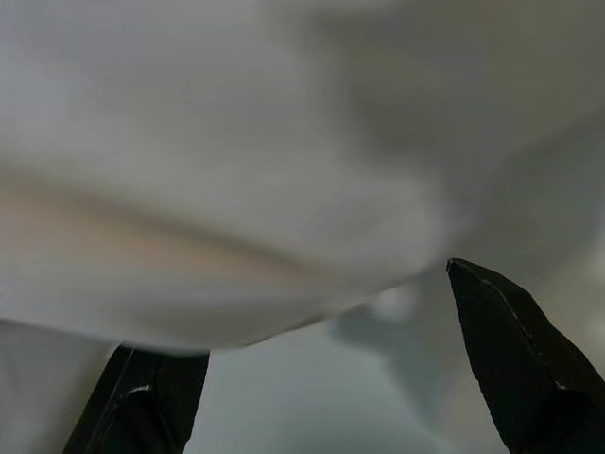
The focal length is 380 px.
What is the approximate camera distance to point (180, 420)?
0.078 meters

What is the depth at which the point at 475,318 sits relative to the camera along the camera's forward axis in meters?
0.093

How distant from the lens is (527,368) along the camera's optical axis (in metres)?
0.073

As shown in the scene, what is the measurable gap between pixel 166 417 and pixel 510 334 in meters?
0.071

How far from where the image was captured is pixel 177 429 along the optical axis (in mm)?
78

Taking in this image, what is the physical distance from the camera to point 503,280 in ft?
0.295

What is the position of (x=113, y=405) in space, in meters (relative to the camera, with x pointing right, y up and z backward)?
(-0.032, -0.030, -0.064)

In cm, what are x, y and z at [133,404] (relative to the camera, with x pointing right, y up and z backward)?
(-2.9, -3.1, -6.6)

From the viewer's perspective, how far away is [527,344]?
0.073 meters

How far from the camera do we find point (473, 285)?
0.313ft

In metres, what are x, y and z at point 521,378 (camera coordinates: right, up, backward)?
(0.043, -0.030, -0.074)

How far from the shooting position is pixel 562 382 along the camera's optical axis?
65mm

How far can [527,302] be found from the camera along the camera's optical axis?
0.082 meters
